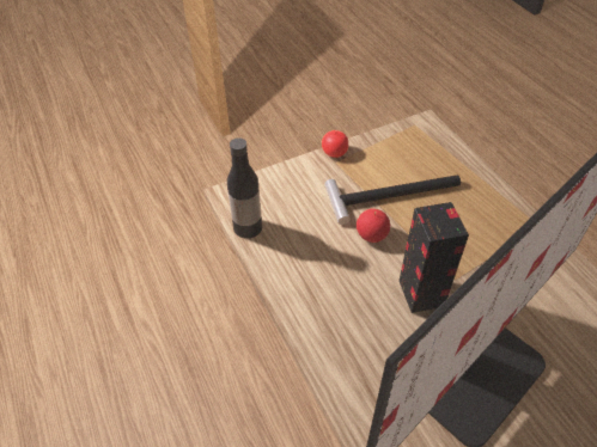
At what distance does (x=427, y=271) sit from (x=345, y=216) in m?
0.263

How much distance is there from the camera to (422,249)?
920mm

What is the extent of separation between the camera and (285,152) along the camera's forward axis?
2.625 metres

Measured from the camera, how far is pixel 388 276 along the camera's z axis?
109.6 cm

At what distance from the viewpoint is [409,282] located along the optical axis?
102.1 centimetres

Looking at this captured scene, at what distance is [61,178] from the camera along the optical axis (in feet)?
8.289

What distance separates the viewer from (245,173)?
1.038 meters

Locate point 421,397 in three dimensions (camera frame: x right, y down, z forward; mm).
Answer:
(153, 216, 711)

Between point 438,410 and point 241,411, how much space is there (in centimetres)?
105.7

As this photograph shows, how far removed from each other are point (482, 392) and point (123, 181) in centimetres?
196.3

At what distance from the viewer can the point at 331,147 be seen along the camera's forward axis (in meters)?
1.271

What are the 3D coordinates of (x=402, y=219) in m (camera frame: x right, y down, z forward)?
(0.218, -0.009, 1.188)

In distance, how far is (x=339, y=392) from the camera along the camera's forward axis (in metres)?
0.948

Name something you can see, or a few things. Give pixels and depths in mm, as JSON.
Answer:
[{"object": "monitor", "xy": [488, 314], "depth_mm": 726}, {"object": "bottle", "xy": [243, 193], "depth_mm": 1057}, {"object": "box", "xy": [432, 256], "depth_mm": 914}]

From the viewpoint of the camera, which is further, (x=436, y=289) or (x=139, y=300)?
(x=139, y=300)

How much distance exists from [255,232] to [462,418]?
517 millimetres
